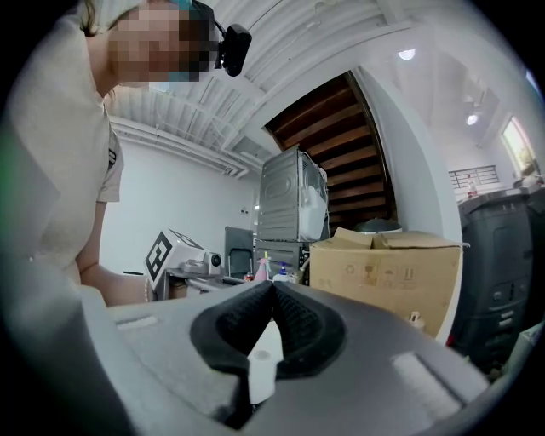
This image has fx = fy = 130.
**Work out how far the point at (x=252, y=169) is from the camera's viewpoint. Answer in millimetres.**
About 2682 mm.

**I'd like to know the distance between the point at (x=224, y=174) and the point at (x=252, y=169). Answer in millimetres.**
Around 637 mm.

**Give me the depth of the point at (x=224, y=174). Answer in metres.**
I'd estimate 2.657 m.

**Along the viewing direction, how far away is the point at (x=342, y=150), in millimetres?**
Roughly 1542 mm from the viewpoint.

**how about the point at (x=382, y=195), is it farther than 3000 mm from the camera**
no

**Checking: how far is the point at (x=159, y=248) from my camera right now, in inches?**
I'd say 5.4 in.

